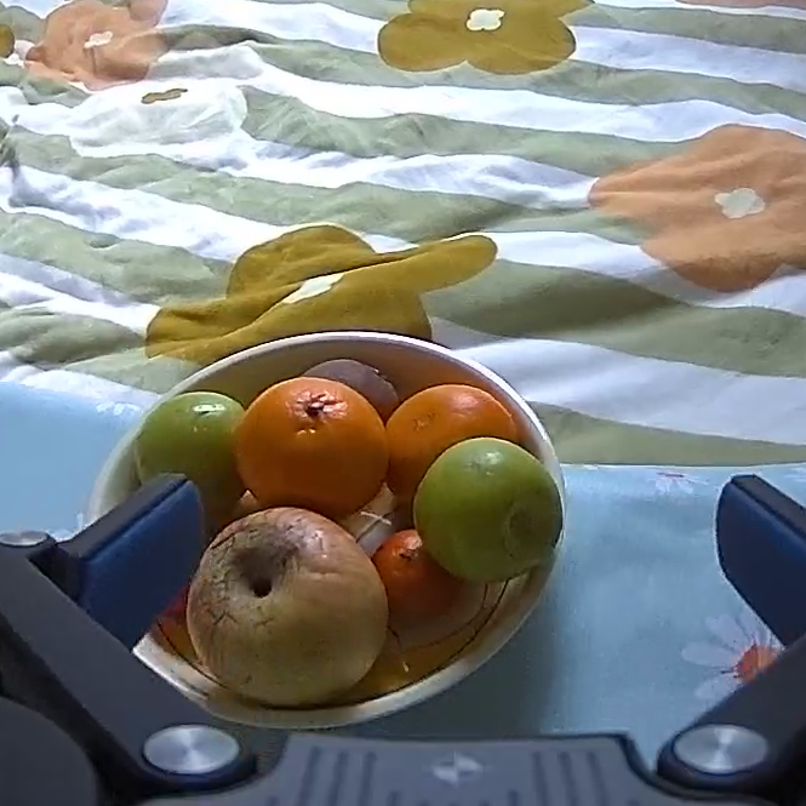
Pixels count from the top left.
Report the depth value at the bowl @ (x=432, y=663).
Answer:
about 30.6 centimeters
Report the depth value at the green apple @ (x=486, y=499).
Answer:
about 30.3 centimeters
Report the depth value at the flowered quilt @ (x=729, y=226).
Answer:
about 79.6 centimeters
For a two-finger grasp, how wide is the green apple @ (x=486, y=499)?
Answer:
about 5.2 centimeters
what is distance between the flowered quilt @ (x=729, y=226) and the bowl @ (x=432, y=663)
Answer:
about 58.4 centimeters
